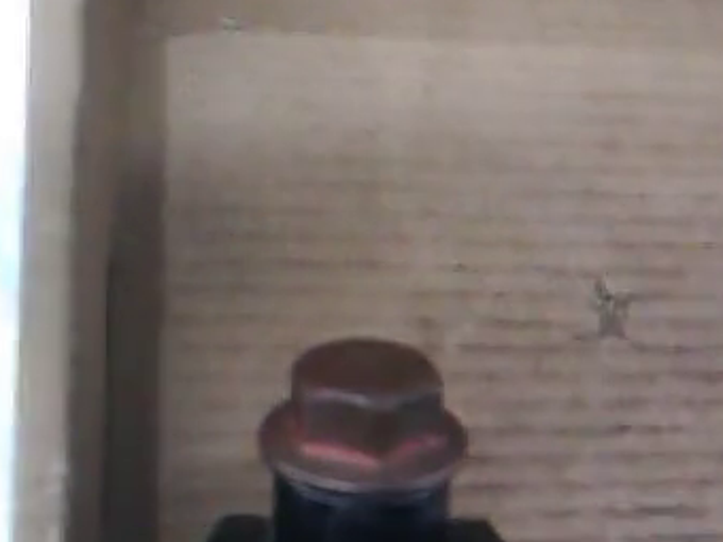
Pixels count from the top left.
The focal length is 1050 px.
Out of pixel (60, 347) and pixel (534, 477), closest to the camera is pixel (60, 347).
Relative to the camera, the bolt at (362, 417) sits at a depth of 3.9 in.
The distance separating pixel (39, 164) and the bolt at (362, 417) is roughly 1.8 in.
